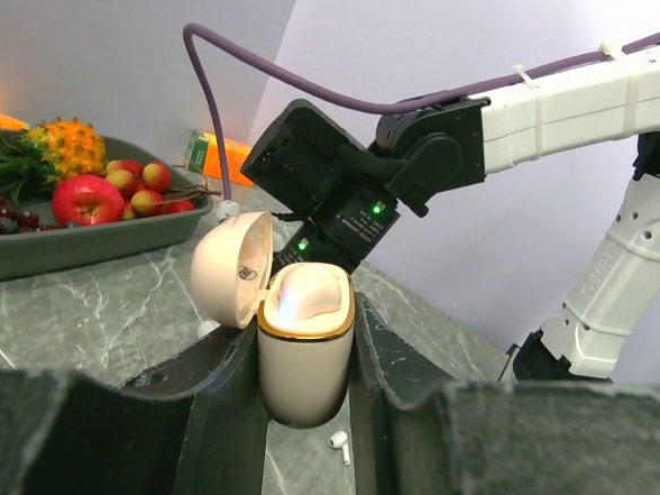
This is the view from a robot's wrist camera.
Estimate the real-world distance between point (88, 159) and point (498, 375).
[A] 46 cm [B] 67 cm
B
What's the straight distance from point (555, 222) over to point (88, 488)?
[A] 39 cm [B] 78 cm [C] 155 cm [D] 308 cm
B
Estimate how far from the lens point (498, 375) is.
[A] 41 cm [B] 110 cm [C] 181 cm [D] 67 cm
D
